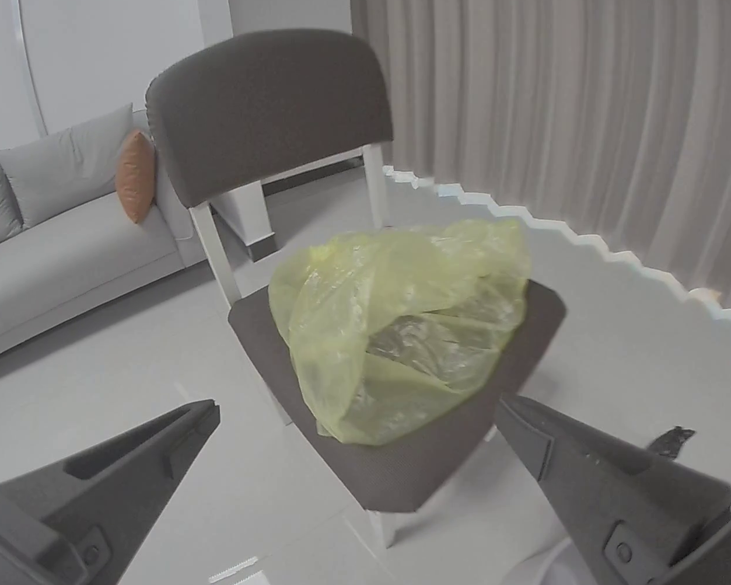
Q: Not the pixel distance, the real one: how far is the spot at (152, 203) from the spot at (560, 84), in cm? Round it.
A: 175 centimetres
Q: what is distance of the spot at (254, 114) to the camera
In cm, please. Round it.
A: 34 centimetres
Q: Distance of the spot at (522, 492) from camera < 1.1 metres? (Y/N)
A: Y
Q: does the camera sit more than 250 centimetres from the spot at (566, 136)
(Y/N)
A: N
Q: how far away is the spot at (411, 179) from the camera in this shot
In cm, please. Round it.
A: 200 centimetres
